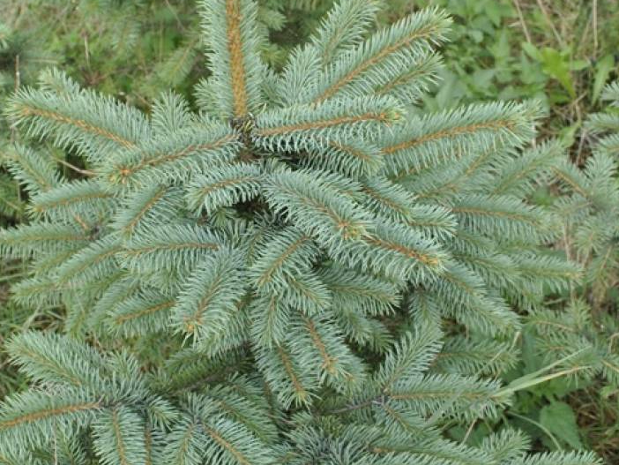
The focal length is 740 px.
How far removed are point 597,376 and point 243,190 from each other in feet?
5.71

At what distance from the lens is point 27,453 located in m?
1.73

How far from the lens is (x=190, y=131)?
1595 millimetres

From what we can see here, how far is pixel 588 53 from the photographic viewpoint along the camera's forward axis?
3.32 meters

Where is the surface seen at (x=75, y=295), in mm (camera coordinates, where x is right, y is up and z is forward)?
(-677, -181, 2153)

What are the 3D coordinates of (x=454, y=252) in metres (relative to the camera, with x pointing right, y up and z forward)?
(0.39, -0.05, 1.98)

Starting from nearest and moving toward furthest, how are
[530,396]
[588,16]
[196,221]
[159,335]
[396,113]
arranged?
[396,113] → [196,221] → [159,335] → [530,396] → [588,16]

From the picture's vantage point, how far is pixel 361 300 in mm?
1789

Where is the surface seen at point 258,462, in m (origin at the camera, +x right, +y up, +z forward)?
(-0.12, -0.53, 1.68)

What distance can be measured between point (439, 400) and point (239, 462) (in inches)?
20.9

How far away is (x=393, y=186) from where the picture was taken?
1.72 m

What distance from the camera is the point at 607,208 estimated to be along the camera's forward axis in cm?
241

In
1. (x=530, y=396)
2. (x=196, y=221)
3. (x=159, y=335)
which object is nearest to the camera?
(x=196, y=221)

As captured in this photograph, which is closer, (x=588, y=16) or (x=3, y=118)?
(x=3, y=118)

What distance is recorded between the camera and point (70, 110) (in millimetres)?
1678

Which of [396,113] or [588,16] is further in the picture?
[588,16]

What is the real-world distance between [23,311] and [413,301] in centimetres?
164

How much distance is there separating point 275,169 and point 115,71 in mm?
1845

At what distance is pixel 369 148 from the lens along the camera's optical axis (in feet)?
5.28

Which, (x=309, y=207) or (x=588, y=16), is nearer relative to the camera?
(x=309, y=207)

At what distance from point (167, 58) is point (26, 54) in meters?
0.54

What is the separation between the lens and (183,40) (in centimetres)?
278

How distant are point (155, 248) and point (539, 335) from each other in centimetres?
140
